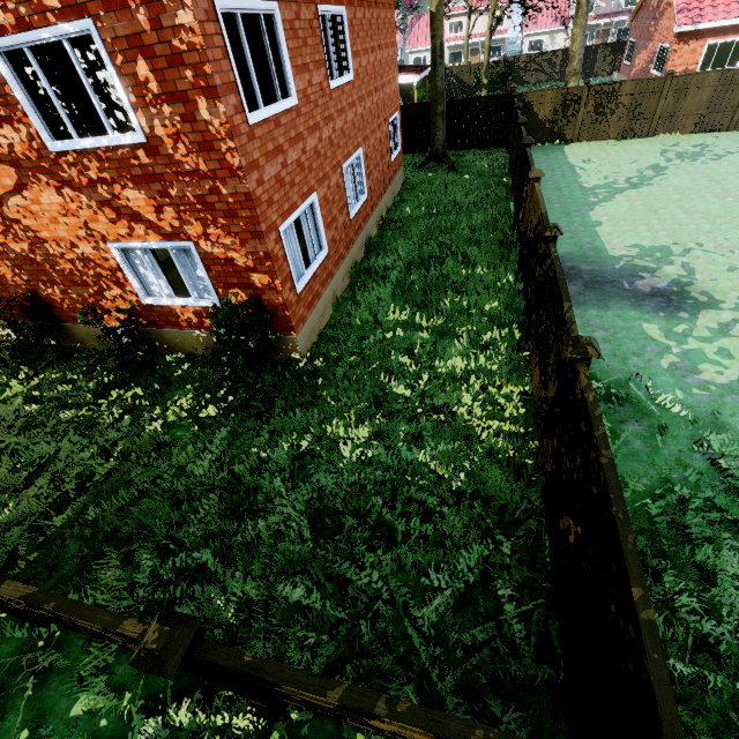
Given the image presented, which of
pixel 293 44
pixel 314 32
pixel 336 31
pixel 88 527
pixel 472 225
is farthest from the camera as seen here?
pixel 472 225

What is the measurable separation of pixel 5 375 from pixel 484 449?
11.4m

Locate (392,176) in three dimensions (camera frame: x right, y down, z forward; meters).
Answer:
(0.92, -7.86, 15.02)

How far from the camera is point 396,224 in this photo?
43.2ft

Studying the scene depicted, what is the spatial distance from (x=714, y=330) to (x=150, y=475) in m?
11.2

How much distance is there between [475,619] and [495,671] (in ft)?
2.01

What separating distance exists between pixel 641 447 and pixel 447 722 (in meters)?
5.41

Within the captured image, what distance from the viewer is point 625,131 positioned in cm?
1816

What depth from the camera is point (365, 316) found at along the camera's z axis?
9211mm

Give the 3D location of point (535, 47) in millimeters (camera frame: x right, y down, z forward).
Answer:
(21623, -41965, 48219)

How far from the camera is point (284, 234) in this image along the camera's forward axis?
7.33 metres

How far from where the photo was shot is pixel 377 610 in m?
4.55

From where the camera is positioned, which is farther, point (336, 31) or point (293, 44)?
point (336, 31)

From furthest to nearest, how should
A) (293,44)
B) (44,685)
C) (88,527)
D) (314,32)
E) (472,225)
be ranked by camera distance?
(472,225) → (314,32) → (293,44) → (88,527) → (44,685)

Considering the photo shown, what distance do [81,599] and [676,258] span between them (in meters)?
14.3

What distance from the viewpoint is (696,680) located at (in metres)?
3.77

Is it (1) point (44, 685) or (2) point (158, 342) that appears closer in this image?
(1) point (44, 685)

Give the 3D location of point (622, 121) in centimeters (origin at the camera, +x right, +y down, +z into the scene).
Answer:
(1230, -1202, 1794)

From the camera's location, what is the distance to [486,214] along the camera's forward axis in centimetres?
1272

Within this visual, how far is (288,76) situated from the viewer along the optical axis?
22.1 feet

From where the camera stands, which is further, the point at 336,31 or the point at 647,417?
the point at 336,31

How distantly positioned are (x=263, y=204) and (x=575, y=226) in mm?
10190

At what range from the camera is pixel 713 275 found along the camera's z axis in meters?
8.97
